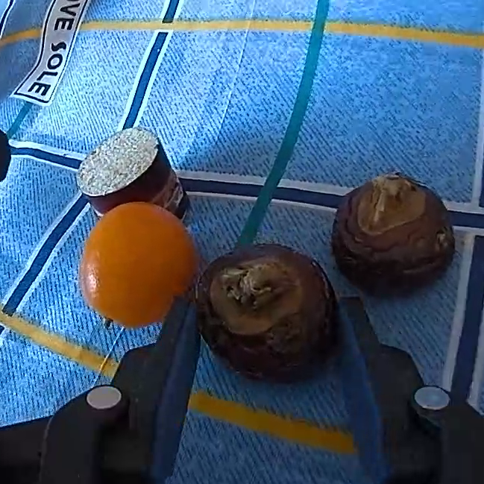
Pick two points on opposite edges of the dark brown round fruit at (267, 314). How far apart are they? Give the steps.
Real size ≈ 3.7 cm
Edges: (261, 244), (273, 382)
Size in the image = sqrt((273 - 261)^2 + (382 - 244)^2) = 139 px
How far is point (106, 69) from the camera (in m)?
0.219
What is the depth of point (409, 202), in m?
0.126
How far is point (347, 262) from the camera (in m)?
0.128
